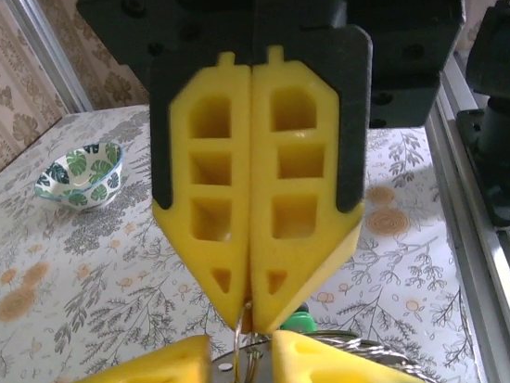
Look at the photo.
| the leaf-patterned bowl @ x=82, y=190 forward offset from the fingertips along the gripper's axis (centimeters) | 33.8 |
| the leaf-patterned bowl @ x=82, y=190 lateral position vs fingertips (centimeters) | 18.9 to the left |
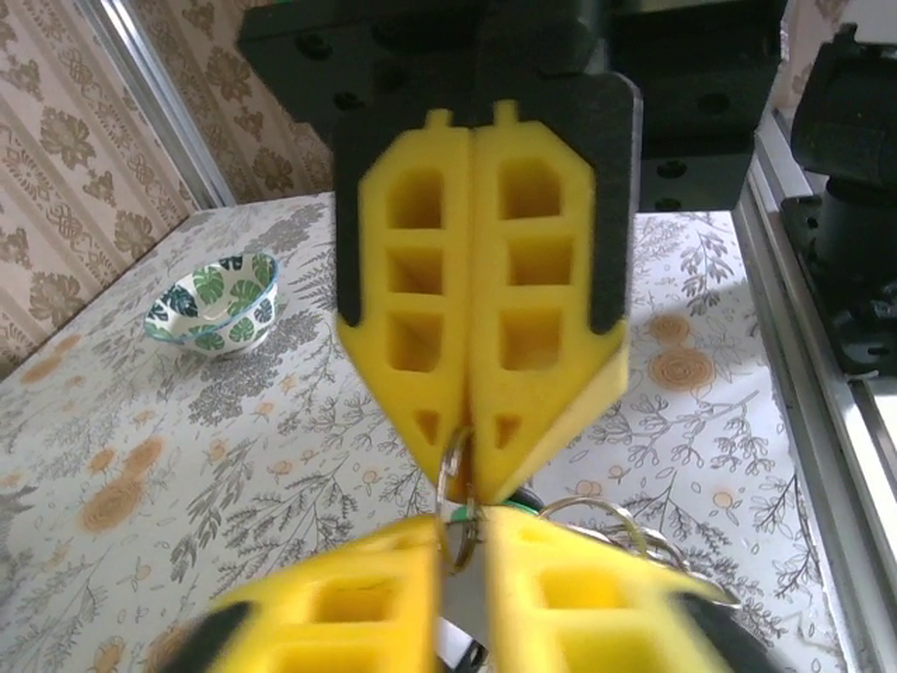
| the leaf-patterned bowl @ x=234, y=318 forward offset from the fingertips along the gripper's axis (centimeters) | 33.1 |
| the leaf-patterned bowl @ x=234, y=318 lateral position vs fingertips (centimeters) | 17.9 to the left |
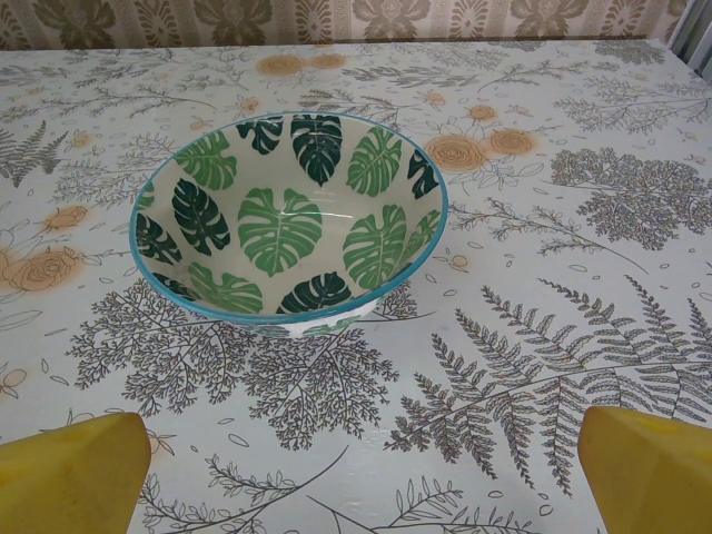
| the leaf-patterned bowl @ x=285, y=221 forward offset from the fingertips along the gripper's axis (centimeters) | 14.1 |
| the leaf-patterned bowl @ x=285, y=221 lateral position vs fingertips (centimeters) | 3.8 to the left |
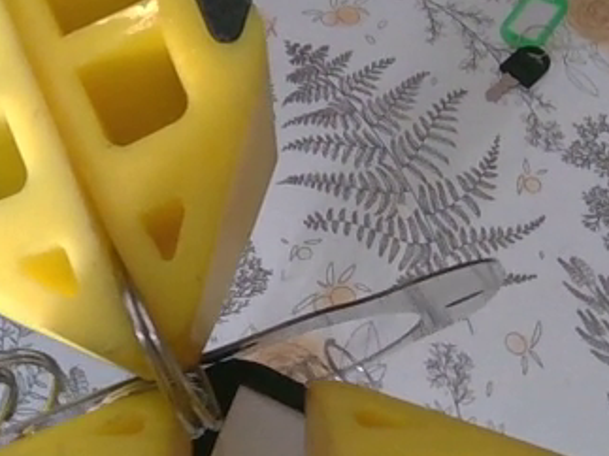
| the dark key @ x=526, y=65 forward offset from the fingertips along the gripper's axis (centimeters) | 26.2 |
| the dark key @ x=526, y=65 lateral position vs fingertips (centimeters) | 13.7 to the right |
